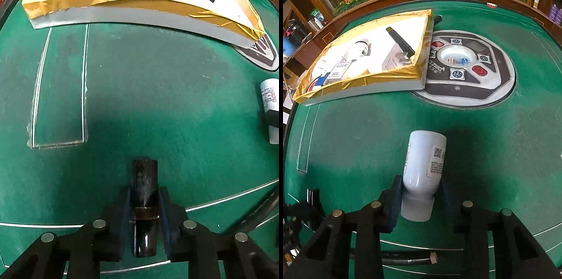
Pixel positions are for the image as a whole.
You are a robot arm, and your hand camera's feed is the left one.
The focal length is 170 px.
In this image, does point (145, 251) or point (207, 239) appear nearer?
point (207, 239)

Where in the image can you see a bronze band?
(146, 213)

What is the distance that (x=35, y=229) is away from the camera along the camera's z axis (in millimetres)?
105

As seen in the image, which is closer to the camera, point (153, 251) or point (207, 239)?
point (207, 239)

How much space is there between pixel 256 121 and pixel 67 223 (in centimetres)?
22.1

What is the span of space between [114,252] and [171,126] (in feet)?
0.360

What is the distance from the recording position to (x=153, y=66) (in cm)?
15.6

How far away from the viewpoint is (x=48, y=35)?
145 millimetres

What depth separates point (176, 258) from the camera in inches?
2.43

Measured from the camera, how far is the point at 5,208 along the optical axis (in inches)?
4.04

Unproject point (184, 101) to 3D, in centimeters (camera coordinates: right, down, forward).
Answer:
(4.2, -3.5, 15.3)

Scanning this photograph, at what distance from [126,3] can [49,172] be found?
0.168 m

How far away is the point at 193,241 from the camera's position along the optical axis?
6.3cm

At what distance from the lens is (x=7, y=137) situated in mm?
117

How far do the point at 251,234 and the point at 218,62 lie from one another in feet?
0.671

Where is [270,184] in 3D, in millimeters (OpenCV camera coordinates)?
(157, 53, 153)

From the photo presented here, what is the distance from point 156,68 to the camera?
0.511 feet

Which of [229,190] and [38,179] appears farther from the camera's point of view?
[229,190]
